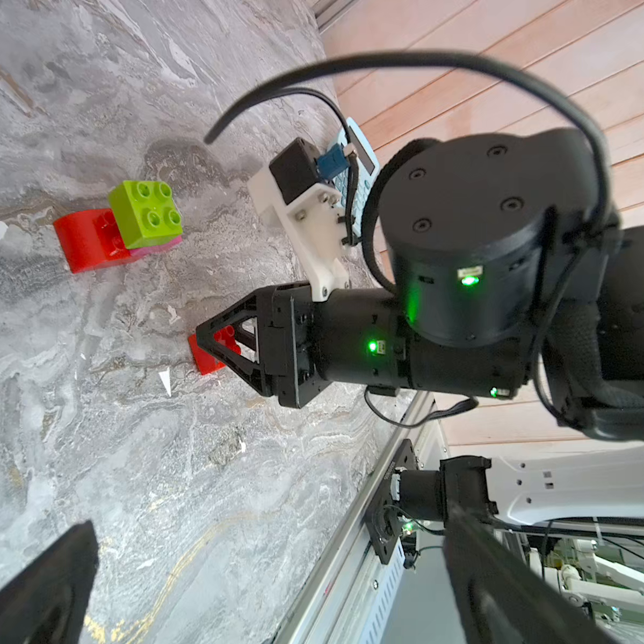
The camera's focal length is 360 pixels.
[request] If the fingertips moved straight toward the lime brick at (147, 215) and could travel 40 cm, would they reach it? Return a boolean.
[reply] true
[request] left or right: the red brick at (86, 246) position relative to gripper in the image?
[reply] left
[request] Which way in the image should the gripper move, vertically, to back off from the red brick at (86, 246)? Reply with up or down.
[reply] down
